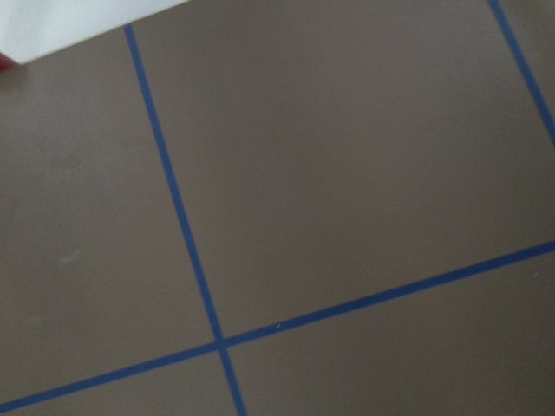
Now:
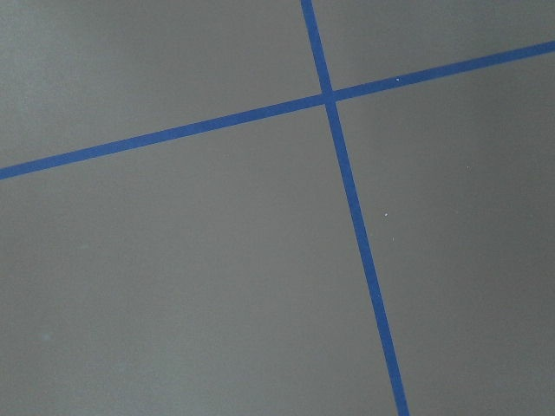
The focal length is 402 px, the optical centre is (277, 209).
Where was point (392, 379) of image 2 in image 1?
out of view
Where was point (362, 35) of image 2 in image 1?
[245, 287]
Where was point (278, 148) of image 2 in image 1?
[179, 393]
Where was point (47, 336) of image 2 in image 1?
out of view
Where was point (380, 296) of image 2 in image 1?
out of view
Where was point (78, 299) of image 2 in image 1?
out of view
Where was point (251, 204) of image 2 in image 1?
out of view
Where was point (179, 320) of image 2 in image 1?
out of view
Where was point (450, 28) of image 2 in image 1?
[322, 275]
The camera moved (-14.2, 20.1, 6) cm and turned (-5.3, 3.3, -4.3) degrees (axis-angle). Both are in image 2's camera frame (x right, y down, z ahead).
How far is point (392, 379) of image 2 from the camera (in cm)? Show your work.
In image 1: out of view, so can't triangulate
Depth ≈ 37.2 cm
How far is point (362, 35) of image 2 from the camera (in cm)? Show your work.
In image 1: (245, 287)
Lens distortion: small
Without the rotation = (245, 287) rotated by (5.3, -3.3, 4.3) degrees = (218, 246)
Parallax in y = 246 − 35 = 211 px
Pixels from centre = 246 − 209 = 37 px
Depth = (focal length × move down − pixels from centre × move ahead) / parallax = (402 × 20.1 − 37 × 6) / 211 = (8080.2 − 222) / 211 = 7858.2 / 211 = 37.2 cm
